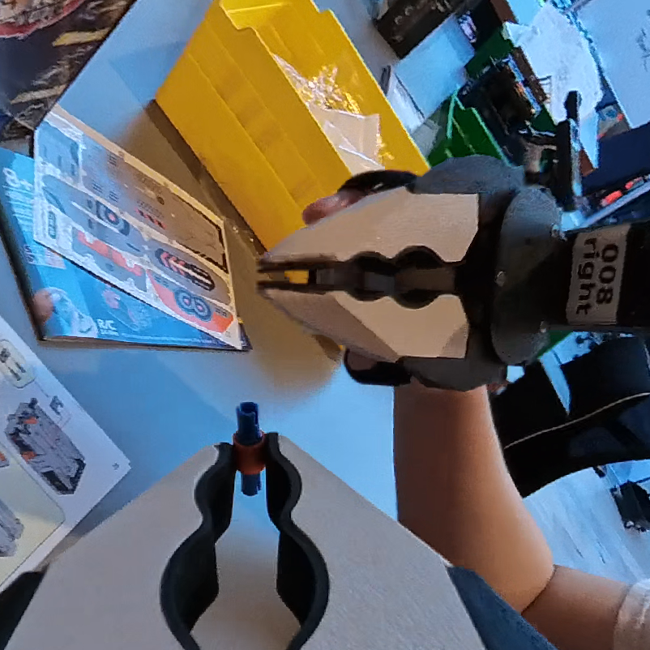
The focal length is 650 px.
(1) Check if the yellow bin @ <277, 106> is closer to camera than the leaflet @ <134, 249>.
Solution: No
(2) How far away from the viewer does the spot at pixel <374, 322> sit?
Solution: Somewhere near 25.3 cm.
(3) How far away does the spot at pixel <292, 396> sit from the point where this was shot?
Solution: I'd estimate 53.0 cm.
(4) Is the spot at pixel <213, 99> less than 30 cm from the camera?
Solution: No
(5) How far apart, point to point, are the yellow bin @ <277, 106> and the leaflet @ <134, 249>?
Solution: Somewhere around 17.0 cm.
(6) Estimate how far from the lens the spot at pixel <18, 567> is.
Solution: The camera is 26.8 cm from the spot at pixel <18, 567>.
